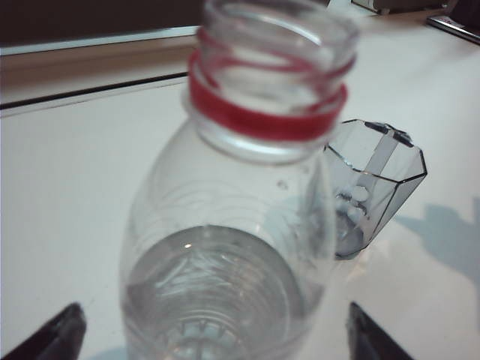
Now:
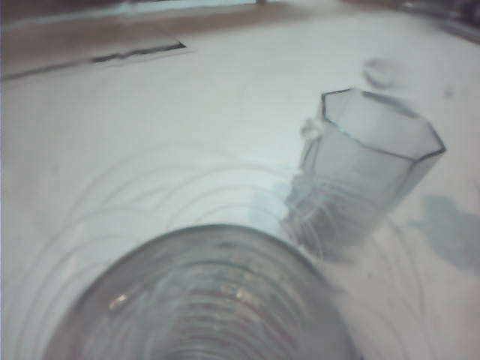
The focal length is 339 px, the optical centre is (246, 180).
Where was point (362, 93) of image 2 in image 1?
[365, 123]
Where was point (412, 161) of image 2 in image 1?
[397, 183]
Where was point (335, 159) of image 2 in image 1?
[338, 179]
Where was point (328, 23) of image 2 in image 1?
[357, 43]
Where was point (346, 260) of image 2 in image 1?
[350, 260]
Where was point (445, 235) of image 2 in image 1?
[442, 245]
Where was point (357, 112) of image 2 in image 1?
[362, 139]
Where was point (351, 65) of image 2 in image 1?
[375, 85]
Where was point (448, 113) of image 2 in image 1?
[466, 132]
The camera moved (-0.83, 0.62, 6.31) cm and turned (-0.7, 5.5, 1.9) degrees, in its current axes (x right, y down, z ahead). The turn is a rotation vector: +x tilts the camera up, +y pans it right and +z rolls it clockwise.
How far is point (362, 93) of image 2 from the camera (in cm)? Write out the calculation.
Same point in image 1: (365, 123)
Lens distortion: small
Without the rotation = (365, 123) rotated by (0.7, -5.5, -1.9) degrees = (328, 117)
Disparity in x = 328 − 362 = -34 px
Pixels from centre = 328 − 246 = 82 px
Depth = (focal length × move right − pixels from centre × move ahead) / disparity = (339 × (-0.83) − 82 × 6.31) / (-34) = (-281.37 − 517.42) / (-34) = -798.79 / (-34) = 23.5 cm
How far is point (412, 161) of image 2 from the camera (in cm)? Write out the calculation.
Same point in image 1: (397, 183)
Lens distortion: small
Without the rotation = (397, 183) rotated by (0.7, -5.5, -1.9) degrees = (359, 175)
Disparity in x = 359 − 412 = -53 px
Pixels from centre = 359 − 246 = 113 px
Depth = (focal length × move right − pixels from centre × move ahead) / disparity = (339 × (-0.83) − 113 × 6.31) / (-53) = (-281.37 − 713.03) / (-53) = -994.4 / (-53) = 18.8 cm
